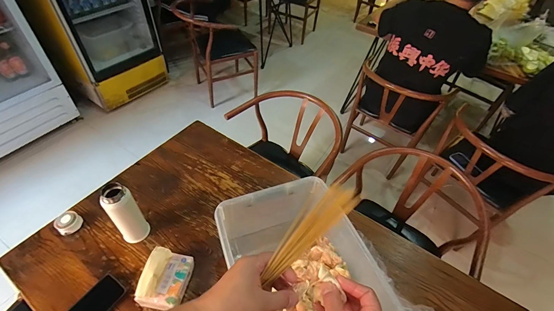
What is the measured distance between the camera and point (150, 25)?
2342 mm

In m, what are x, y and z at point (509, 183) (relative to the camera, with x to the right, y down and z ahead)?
(1.304, 0.159, 1.593)

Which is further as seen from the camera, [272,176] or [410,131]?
[410,131]

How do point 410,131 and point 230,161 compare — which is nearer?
point 230,161

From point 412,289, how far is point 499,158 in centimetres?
82.4

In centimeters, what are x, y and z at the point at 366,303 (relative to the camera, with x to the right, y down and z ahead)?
(11.9, 19.9, 38.0)

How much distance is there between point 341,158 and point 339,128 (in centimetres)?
78.8

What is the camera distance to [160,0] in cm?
225.1

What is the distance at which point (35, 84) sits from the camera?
174.1 centimetres

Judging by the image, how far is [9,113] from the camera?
5.301ft

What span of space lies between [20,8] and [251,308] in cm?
219.6

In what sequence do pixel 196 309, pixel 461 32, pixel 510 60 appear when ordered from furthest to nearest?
pixel 510 60
pixel 461 32
pixel 196 309

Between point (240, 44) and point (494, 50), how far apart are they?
5.260ft

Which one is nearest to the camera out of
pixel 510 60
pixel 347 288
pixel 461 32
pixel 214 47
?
pixel 347 288

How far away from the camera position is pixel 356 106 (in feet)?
5.899

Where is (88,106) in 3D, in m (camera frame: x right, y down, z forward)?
(-1.354, -0.356, 2.040)

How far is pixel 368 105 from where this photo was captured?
1.703 metres

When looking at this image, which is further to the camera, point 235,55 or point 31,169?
point 235,55

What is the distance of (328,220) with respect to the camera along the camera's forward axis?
1.360 feet

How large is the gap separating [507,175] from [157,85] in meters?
2.507

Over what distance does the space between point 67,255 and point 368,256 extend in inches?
29.97

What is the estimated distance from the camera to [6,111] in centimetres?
161.0

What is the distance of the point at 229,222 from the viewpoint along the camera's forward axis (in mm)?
716
